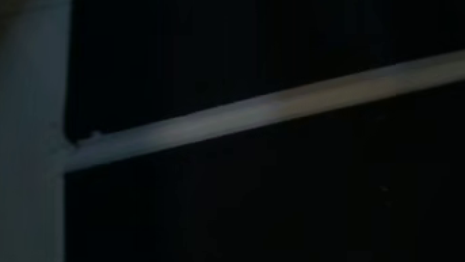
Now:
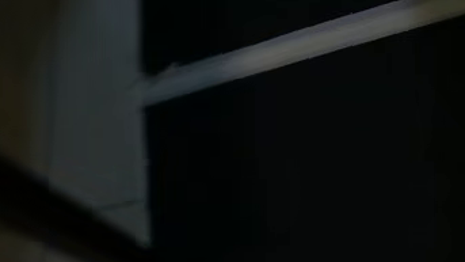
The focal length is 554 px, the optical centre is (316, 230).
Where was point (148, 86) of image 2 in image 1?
[70, 153]
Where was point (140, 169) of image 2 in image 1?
[57, 238]
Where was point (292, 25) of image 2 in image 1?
[219, 98]
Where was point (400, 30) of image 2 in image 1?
[324, 109]
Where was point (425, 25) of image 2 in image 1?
[347, 105]
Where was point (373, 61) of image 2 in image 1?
[297, 138]
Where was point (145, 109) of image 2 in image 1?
[65, 175]
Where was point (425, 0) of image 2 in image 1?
[347, 82]
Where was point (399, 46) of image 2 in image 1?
[322, 125]
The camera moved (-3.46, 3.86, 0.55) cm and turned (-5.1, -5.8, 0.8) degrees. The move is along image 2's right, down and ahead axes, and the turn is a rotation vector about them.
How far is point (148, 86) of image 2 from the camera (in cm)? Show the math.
Match in image 1: (70, 153)
Lens distortion: small
Corrected for the turn = (70, 153) rotated by (5.1, 5.8, -0.8) degrees = (130, 109)
Disparity in y = 109 - 86 = 23 px
Pixels from centre = 109 - 230 = -121 px
Depth = (focal length · move down - pixels from centre · move ahead) / disparity = (554 · 3.86 - (-121) · 0.55) / 23 = (2138.44 - (-66.55)) / 23 = 2204.99 / 23 = 95.9 cm
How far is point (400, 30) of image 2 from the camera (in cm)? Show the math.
Match in image 1: (324, 109)
Lens distortion: small
Corrected for the turn = (324, 109) rotated by (5.1, 5.8, -0.8) degrees = (379, 55)
Disparity in y = 55 - 30 = 25 px
Pixels from centre = 55 - 230 = -175 px
Depth = (focal length · move down - pixels from centre · move ahead) / disparity = (554 · 3.86 - (-175) · 0.55) / 25 = (2138.44 - (-96.25)) / 25 = 2234.69 / 25 = 89.4 cm
